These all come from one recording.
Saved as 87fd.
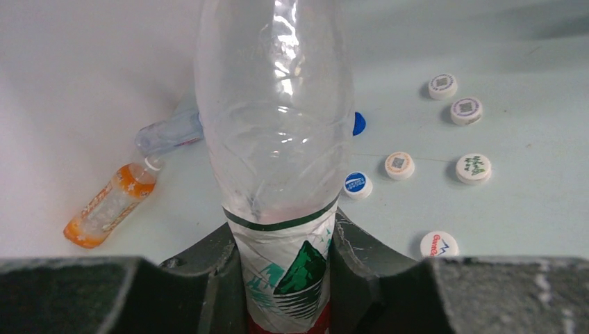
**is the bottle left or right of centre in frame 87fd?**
left

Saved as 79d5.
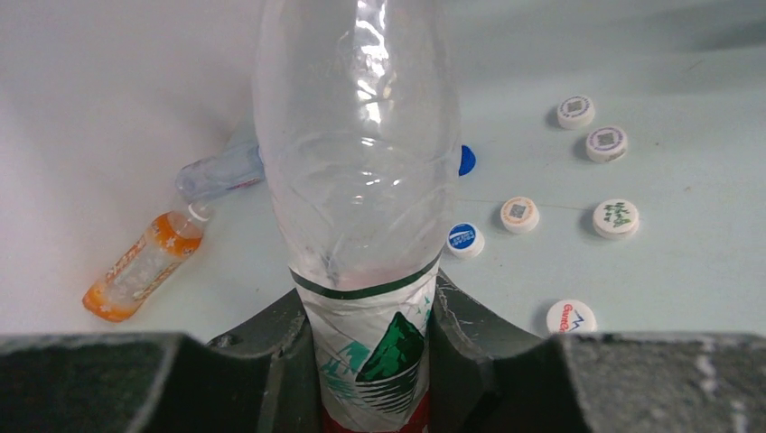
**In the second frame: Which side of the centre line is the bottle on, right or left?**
left

